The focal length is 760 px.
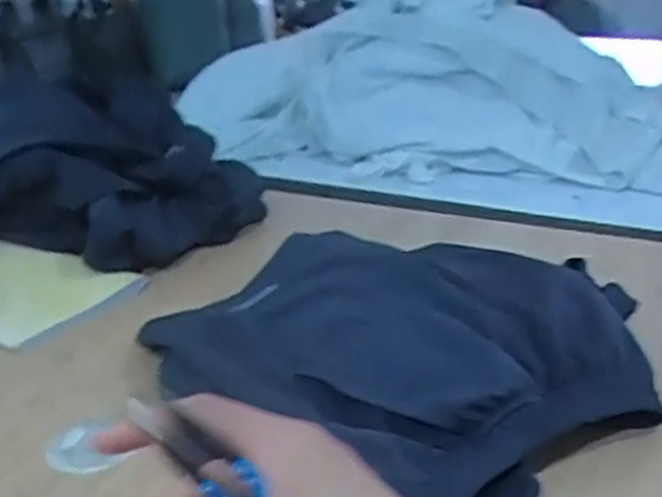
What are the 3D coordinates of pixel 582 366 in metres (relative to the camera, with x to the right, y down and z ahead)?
(0.199, 0.094, 0.597)

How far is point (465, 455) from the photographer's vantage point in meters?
0.508

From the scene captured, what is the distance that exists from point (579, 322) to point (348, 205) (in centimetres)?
51.7

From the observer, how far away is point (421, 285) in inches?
27.26

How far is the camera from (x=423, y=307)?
0.642 m

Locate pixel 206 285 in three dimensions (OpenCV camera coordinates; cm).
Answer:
(-13.8, 4.2, 84.3)

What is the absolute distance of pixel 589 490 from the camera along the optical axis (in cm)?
51.3

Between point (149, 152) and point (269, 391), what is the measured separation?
50.0cm

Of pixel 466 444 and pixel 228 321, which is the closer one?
pixel 466 444

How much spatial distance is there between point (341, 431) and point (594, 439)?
188 millimetres

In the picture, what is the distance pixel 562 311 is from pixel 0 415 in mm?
475

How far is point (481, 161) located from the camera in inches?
46.40

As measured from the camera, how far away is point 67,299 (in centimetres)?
80.6

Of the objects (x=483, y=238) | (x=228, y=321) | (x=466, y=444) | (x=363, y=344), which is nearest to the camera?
(x=466, y=444)

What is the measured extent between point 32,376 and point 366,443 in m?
0.334

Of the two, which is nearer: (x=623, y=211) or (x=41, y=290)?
(x=41, y=290)

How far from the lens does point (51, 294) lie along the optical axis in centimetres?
81.1

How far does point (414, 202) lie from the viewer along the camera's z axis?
3.606ft

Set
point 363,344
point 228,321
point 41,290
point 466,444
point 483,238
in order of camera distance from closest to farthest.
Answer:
point 466,444 → point 363,344 → point 228,321 → point 41,290 → point 483,238

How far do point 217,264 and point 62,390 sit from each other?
27.4 cm

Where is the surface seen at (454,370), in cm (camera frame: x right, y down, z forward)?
(9.0, 8.9, 55.1)

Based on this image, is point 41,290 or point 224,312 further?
point 41,290

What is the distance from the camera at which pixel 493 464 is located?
19.79 inches
